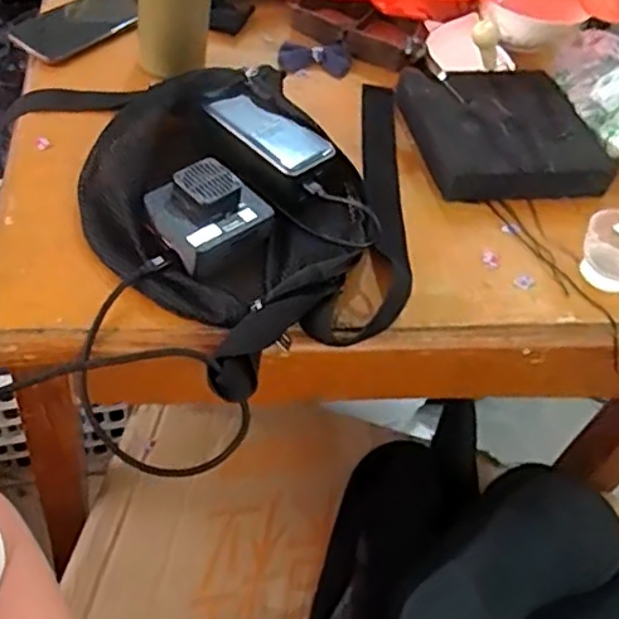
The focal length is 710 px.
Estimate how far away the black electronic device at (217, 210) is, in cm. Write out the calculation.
Edge pixels: (167, 247), (249, 187)
True size ≈ 7.6 cm
Size in the image = √((249 - 167)² + (247 - 187)²) = 102 px
Depth = focal length × true size / size in the image = 710 × 7.6 / 102 = 52.9 cm
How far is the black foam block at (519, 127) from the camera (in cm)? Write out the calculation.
Edge pixels: (401, 72), (609, 187)
True size ≈ 21.4 cm
Size in the image = √((609 - 401)² + (187 - 72)²) = 238 px
Depth = focal length × true size / size in the image = 710 × 21.4 / 238 = 63.8 cm
